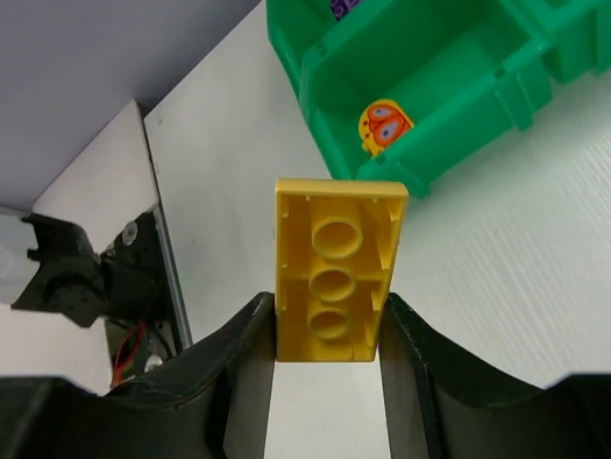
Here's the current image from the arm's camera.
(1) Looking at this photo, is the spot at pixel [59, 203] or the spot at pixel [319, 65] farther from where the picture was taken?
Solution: spot at pixel [59, 203]
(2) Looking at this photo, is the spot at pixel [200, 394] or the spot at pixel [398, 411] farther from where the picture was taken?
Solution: spot at pixel [398, 411]
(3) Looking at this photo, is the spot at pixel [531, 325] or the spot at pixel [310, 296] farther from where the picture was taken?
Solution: spot at pixel [531, 325]
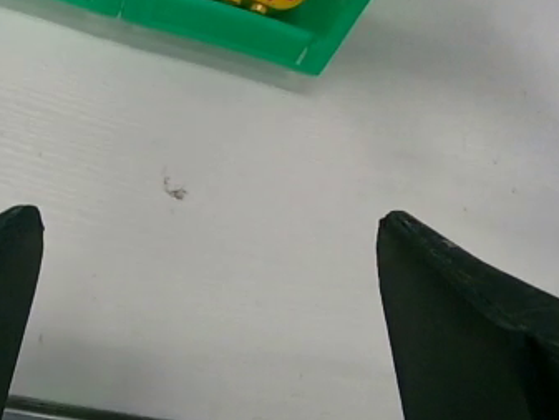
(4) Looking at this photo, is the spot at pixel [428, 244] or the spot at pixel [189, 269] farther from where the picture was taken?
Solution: spot at pixel [189, 269]
